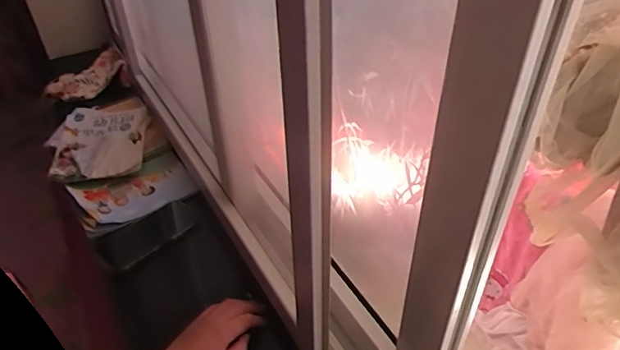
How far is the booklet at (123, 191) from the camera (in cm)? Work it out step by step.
Endpoints: (80, 207), (188, 172)
Actual size ≈ 20.9 cm
Apparent size = √((188 − 80)² + (207 − 172)²) = 114 px
Focal length ≈ 470 px
Distance = focal length × actual size / apparent size = 470 × 20.9 / 114 = 86.2 cm
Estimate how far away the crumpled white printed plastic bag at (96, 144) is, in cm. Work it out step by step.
Endpoints: (45, 144), (144, 144)
Actual size ≈ 20.1 cm
Apparent size = 144 − 45 = 99 px
Distance = focal length × actual size / apparent size = 470 × 20.1 / 99 = 95.4 cm
